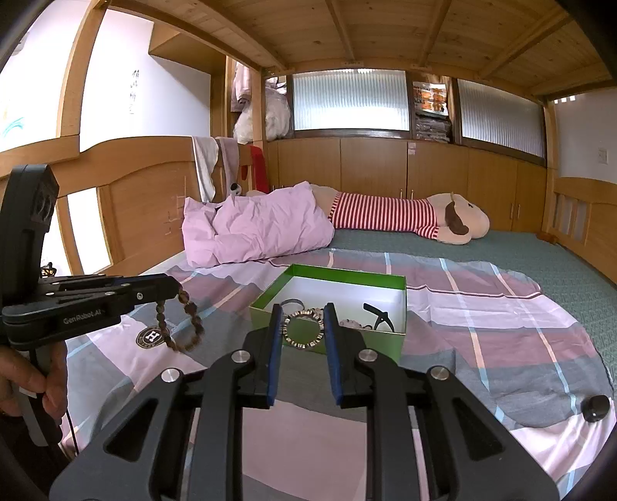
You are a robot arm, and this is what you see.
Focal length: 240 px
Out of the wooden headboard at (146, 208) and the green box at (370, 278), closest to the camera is the green box.
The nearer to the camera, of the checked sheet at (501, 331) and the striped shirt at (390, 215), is the checked sheet.
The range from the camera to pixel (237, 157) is forty-one inches.
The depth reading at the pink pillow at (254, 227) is thirty-one inches.
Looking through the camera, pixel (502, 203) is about forty-one inches away.
